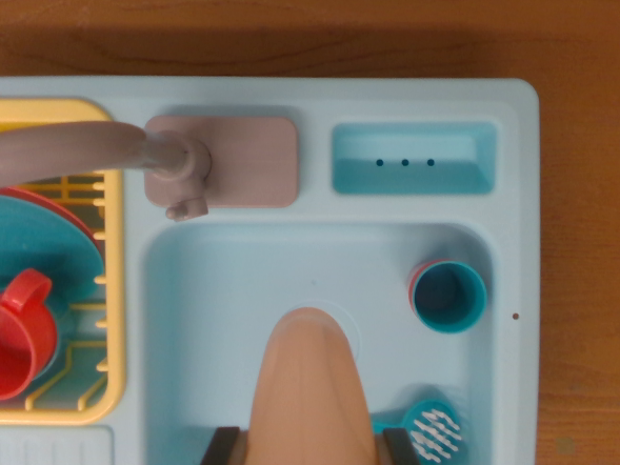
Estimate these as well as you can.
- Estimate depth: the soap tray. (Unit: cm) Round it. Spell it out.
- Forty centimetres
- Where in the image can you see the grey faucet?
- <78, 148>
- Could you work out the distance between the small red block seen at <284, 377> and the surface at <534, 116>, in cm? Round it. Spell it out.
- Not in this picture
- Where in the image can you see the pale blue sink basin?
- <216, 288>
- What is the distance between the camera and the teal brush, in cm? Round it. Spell it out.
- Forty-one centimetres
